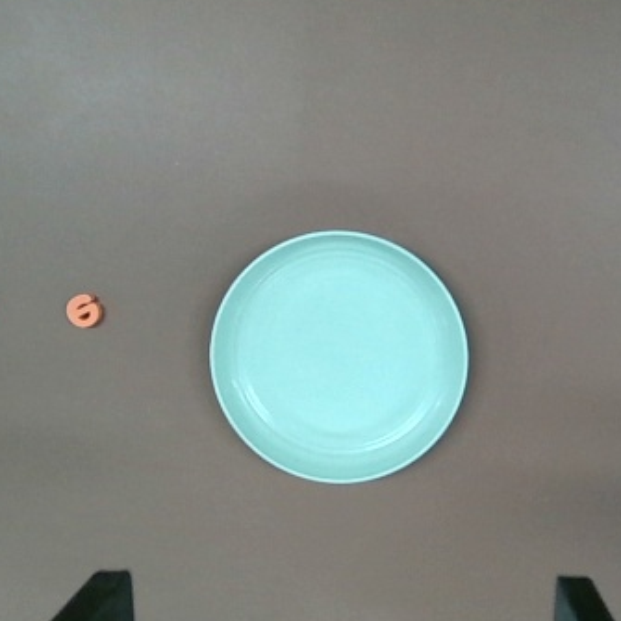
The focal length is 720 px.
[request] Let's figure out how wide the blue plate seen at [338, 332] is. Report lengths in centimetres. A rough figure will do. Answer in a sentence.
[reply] The blue plate seen at [338, 332] measures 20 cm across.
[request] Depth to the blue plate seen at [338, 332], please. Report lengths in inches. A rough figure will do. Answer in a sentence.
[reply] The distance between the lens and the blue plate seen at [338, 332] is 22 in.
